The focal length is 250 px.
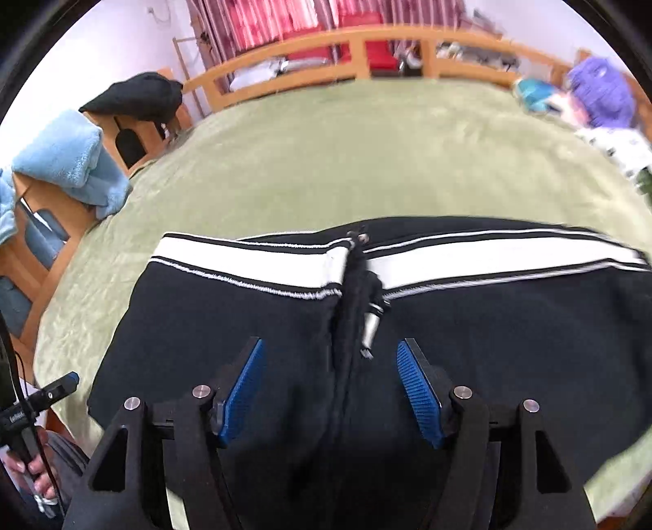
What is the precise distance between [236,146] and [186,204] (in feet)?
0.81

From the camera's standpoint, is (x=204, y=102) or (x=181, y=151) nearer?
(x=181, y=151)

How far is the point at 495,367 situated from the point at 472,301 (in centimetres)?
4.5

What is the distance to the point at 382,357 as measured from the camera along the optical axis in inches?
5.31

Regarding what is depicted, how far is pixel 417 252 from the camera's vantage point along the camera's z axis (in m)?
0.17

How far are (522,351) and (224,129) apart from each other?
3.133 ft

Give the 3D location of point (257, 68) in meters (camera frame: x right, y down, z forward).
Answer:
(-0.567, -1.621, 1.379)

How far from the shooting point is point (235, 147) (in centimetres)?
54.3

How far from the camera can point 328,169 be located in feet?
1.22

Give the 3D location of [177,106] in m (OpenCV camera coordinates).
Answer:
(-0.575, -0.645, 0.647)

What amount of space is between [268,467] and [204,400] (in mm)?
68

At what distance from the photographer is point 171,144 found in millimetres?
819

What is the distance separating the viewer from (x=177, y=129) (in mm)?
876

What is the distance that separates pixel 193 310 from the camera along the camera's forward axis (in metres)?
0.19

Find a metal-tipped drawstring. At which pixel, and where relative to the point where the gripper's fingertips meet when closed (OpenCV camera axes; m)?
(368, 326), offset (0.021, -0.008, 0.017)

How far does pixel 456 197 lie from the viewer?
0.28 meters

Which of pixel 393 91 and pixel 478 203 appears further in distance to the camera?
pixel 393 91

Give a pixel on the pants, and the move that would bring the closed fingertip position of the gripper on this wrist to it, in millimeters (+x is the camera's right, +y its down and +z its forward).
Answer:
(252, 326), offset (-54, -4, 33)

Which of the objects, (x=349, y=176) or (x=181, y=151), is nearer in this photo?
(x=349, y=176)
